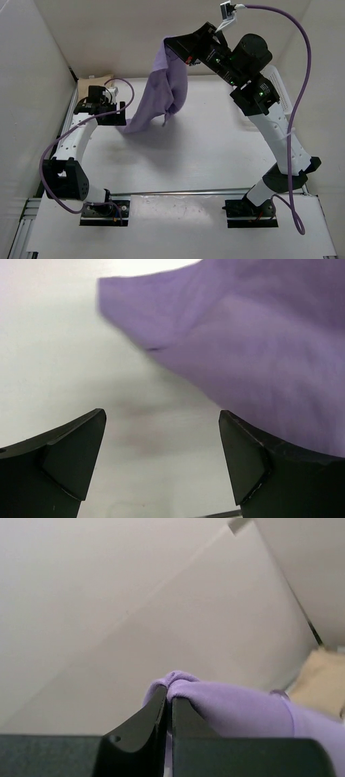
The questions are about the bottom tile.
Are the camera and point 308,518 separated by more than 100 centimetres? no
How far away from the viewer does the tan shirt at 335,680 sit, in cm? about 75.7 centimetres
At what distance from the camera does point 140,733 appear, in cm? about 8.1 centimetres
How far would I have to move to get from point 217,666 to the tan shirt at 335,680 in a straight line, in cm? about 35.4 centimetres
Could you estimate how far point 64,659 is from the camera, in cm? about 71.8 centimetres
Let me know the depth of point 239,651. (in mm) about 860 millimetres
